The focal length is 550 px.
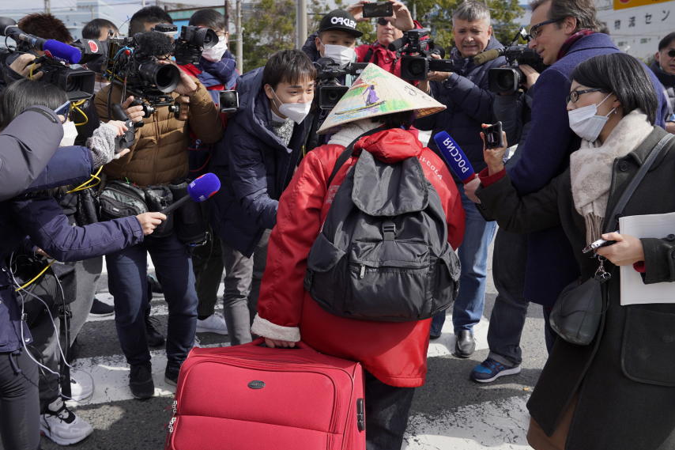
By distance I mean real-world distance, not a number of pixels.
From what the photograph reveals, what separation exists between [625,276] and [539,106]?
83 cm

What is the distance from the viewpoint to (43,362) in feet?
8.40

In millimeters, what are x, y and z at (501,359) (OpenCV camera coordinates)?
(1011, 828, 3446)

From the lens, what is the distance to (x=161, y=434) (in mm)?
2887

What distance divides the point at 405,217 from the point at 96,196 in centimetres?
180

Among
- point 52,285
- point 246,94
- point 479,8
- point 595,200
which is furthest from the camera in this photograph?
point 479,8

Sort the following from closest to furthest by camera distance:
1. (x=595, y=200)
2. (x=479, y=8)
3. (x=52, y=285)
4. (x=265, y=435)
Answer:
(x=265, y=435) → (x=595, y=200) → (x=52, y=285) → (x=479, y=8)

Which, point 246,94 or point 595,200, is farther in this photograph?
point 246,94

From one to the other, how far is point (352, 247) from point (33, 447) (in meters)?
1.64

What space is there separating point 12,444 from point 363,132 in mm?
1861

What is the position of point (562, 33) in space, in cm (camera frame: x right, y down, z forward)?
(104, -88, 255)

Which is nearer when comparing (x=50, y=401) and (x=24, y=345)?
(x=24, y=345)

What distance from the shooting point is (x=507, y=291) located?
333 cm

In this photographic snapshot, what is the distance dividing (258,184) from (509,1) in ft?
95.7

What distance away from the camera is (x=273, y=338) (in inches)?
76.1

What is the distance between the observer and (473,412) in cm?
313

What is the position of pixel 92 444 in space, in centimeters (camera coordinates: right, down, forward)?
(-124, 111, 280)

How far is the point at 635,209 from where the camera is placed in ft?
6.15

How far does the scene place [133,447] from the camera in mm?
2788

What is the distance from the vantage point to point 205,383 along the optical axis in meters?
1.72

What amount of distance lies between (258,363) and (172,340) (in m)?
1.73

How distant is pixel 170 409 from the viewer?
100 inches

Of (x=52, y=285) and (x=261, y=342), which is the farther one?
(x=52, y=285)
